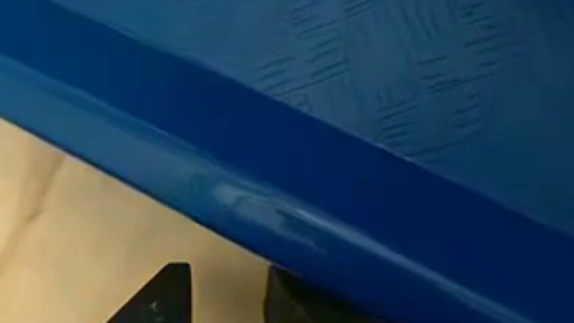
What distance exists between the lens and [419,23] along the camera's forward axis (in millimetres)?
110

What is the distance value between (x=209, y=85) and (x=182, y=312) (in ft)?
0.143

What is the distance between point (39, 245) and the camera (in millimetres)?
117

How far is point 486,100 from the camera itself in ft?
0.358

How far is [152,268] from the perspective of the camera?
11.4 centimetres

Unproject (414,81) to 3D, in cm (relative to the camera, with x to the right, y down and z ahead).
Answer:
(2.1, -1.3, 11.0)

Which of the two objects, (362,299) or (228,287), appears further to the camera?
(228,287)

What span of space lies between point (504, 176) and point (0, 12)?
9.2cm

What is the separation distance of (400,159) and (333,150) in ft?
0.041

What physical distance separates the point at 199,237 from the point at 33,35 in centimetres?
4.8

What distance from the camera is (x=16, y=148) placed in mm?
119

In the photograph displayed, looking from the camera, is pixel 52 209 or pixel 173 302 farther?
pixel 52 209

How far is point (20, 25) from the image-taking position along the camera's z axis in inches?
4.19

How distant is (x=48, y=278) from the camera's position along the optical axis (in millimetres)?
116

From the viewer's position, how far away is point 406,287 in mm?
87

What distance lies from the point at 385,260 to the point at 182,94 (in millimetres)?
43

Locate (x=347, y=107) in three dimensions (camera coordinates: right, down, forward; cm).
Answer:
(1.0, -0.9, 11.2)

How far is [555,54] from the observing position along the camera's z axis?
0.108m

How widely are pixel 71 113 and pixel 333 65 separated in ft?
0.151

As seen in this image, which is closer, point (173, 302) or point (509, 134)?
point (173, 302)

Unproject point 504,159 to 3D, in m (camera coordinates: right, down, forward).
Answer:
(0.034, 0.000, 0.109)
